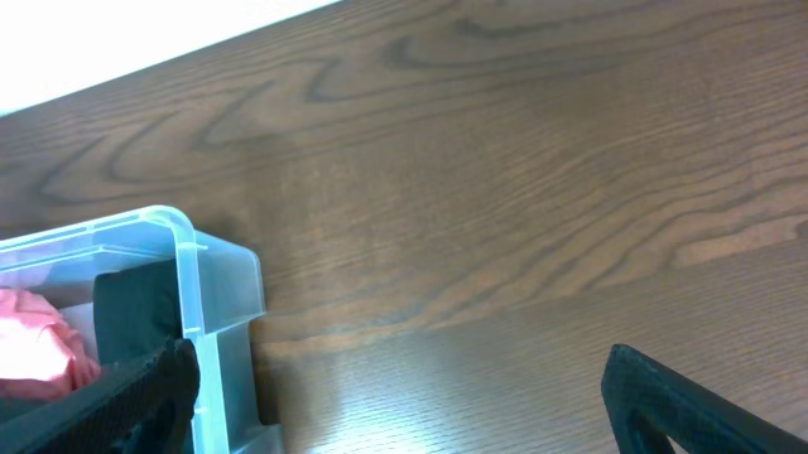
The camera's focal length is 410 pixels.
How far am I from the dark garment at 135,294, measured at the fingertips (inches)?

approx. 14.1 inches

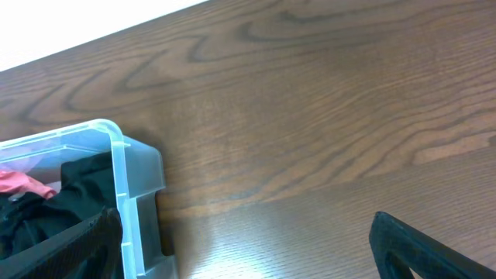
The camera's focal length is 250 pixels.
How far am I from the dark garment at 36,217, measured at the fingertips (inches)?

approx. 16.8 inches

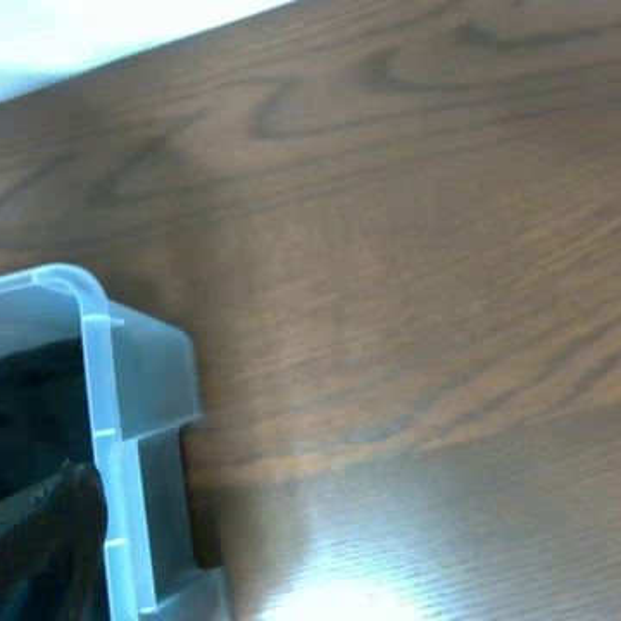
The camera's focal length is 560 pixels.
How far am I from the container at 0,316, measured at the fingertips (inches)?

approx. 12.0 inches

